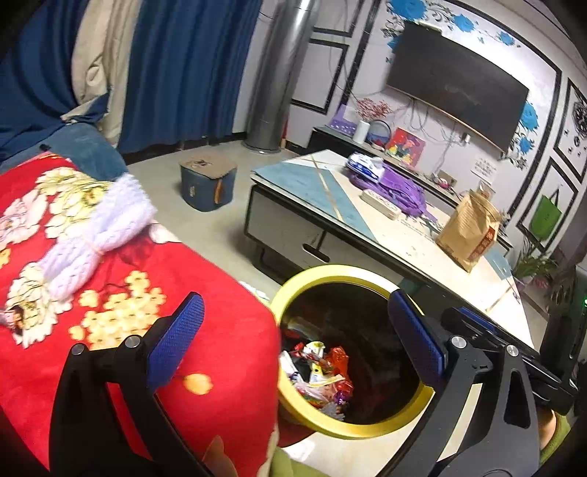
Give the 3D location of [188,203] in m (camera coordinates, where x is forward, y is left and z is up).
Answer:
(1.203, 0.604, 0.173)

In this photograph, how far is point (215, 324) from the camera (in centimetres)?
16.6

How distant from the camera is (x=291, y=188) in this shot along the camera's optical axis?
0.732 metres

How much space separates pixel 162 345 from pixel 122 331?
0.368 feet

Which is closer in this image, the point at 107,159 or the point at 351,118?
the point at 107,159

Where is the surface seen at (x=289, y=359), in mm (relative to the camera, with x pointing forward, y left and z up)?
(390, 7, -243)

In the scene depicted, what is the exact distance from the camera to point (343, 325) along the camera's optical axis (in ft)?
1.373

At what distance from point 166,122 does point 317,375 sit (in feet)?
6.201

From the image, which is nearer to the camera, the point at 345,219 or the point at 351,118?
the point at 345,219

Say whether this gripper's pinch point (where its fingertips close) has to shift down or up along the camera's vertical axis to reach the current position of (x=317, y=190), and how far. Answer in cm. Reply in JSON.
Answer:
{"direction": "up", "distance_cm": 18.4}

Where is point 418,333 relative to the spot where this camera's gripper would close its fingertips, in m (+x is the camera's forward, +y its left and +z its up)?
(-0.055, -0.052, -0.006)

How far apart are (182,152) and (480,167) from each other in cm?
263.4

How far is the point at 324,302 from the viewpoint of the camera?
1.251ft

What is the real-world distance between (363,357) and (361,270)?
0.198m

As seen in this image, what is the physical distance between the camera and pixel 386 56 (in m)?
1.443

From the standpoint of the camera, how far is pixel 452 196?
1.439 meters

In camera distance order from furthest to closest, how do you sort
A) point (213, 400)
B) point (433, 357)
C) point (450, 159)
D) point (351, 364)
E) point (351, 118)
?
point (351, 118) > point (450, 159) > point (351, 364) > point (213, 400) > point (433, 357)

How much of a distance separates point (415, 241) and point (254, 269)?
669 mm

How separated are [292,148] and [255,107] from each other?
62.5 cm

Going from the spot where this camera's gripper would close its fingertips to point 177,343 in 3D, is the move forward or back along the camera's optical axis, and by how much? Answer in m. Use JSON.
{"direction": "back", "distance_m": 0.052}

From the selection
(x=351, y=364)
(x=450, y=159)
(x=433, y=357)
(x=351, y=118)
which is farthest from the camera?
(x=351, y=118)

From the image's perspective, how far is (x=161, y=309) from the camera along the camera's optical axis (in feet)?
0.522

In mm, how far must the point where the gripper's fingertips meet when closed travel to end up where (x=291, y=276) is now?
803

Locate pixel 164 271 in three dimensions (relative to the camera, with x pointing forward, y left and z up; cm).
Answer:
(18.5, 12.0, -3.5)

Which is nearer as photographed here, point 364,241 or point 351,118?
point 364,241

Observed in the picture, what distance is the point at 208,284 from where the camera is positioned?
19.2 centimetres

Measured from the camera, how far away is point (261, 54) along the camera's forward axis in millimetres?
1726
